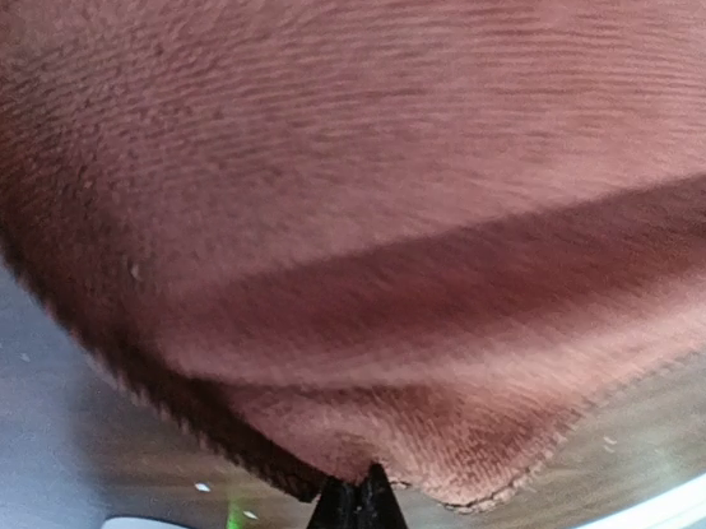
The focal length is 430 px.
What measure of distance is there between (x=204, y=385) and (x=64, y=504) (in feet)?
0.360

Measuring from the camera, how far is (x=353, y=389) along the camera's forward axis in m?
0.078

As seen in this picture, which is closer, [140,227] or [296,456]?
[140,227]

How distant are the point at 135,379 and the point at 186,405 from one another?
0.47 inches

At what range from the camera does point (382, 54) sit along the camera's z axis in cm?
4.7

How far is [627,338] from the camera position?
7.7 cm

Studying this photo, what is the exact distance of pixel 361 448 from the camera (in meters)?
0.087

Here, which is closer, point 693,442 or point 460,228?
point 460,228

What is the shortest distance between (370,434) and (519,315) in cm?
4.0

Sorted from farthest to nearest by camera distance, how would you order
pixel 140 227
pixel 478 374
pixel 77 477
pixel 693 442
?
pixel 693 442 → pixel 77 477 → pixel 478 374 → pixel 140 227

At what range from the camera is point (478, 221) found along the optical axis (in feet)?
0.199

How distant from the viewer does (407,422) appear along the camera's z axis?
0.085m

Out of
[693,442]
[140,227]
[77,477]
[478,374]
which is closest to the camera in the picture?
[140,227]

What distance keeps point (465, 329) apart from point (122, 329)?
0.196 feet

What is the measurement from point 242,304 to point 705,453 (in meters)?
0.216

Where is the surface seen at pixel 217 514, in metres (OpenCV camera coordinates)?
(-0.043, 0.079, 0.115)

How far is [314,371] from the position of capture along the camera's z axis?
0.075 metres

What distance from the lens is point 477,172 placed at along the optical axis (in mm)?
56

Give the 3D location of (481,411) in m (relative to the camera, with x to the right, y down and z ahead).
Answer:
(0.027, 0.031, 0.085)

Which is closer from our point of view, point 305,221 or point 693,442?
point 305,221

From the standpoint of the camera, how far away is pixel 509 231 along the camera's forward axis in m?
0.062

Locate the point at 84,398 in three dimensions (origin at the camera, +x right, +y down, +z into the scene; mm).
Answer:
(-59, 29, 79)

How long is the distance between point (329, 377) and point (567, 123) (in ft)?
0.189
